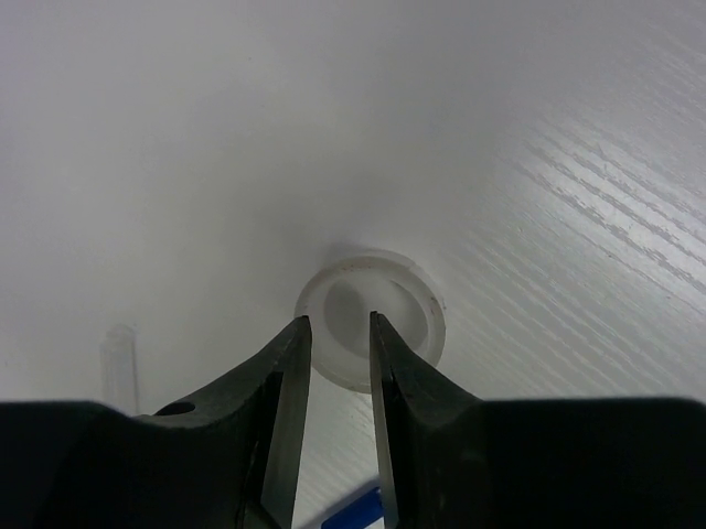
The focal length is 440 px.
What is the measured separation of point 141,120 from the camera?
171 millimetres

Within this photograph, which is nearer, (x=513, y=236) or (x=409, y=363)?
(x=409, y=363)

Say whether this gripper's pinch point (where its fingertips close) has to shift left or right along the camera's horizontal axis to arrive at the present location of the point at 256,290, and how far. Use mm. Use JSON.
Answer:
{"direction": "left", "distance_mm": 33}

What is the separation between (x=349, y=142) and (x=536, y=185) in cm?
6.7

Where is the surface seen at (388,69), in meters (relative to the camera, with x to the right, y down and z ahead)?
(0.012, -0.069, 0.152)

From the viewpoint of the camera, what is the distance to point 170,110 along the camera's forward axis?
16.8cm

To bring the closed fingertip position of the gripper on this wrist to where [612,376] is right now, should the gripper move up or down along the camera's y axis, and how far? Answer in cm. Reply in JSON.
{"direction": "down", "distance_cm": 1.9}

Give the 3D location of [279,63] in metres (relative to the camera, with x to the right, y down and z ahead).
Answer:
(-0.028, -0.075, 0.158)

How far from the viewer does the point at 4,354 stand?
0.651 ft

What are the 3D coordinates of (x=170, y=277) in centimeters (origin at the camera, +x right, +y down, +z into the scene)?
(-7.6, 0.4, 17.8)

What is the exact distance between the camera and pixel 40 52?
0.573 ft

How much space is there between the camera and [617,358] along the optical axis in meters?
0.151

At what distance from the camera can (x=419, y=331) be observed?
0.532ft

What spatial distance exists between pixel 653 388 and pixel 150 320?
194 millimetres

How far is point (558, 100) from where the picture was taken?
0.143 metres

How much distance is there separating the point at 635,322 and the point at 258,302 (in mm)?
137

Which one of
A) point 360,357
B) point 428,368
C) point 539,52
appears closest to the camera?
point 428,368

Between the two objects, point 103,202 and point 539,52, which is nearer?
point 539,52

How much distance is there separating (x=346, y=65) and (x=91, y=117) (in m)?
0.107

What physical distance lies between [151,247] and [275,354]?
101 mm

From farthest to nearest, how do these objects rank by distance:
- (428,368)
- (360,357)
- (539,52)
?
1. (360,357)
2. (539,52)
3. (428,368)

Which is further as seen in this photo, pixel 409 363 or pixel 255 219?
pixel 255 219

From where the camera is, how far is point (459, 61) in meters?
0.147

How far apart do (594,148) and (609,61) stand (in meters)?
0.028

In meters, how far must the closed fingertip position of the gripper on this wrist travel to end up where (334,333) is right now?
0.020

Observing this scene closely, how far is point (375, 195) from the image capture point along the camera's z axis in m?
0.158

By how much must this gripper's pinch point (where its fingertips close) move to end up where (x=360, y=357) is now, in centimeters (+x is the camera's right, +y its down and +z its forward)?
(0.7, 1.5, 1.8)
